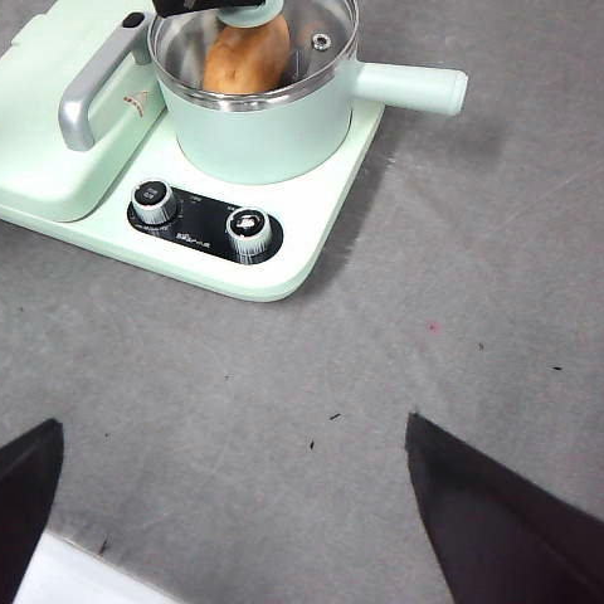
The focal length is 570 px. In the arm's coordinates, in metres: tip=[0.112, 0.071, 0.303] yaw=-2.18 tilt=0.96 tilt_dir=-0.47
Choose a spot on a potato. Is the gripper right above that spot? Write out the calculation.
Potato: pixel (248, 57)
Going straight down, the gripper lands at: (319, 592)
Offset right in the image ≈ -0.018 m
Offset up in the image ≈ 0.344 m
Image right, in the arm's axes = (cos(yaw), sin(yaw)) = (cos(-2.18), sin(-2.18)) = (-0.572, -0.820)
Image up, in the arm's axes = (-sin(yaw), cos(yaw)) = (0.820, -0.572)
Move = offset right * image right + offset up * image up = -0.018 * (-0.572, -0.820) + 0.344 * (0.820, -0.572) = (0.292, -0.182) m
New position = tip + move = (0.112, 0.071) + (0.292, -0.182) = (0.404, -0.111) m
Distance to move = sqrt(0.292^2 + (-0.182)^2) = 0.344 m
Lined up (within 0.02 m)? 0.344 >= 0.02, so no
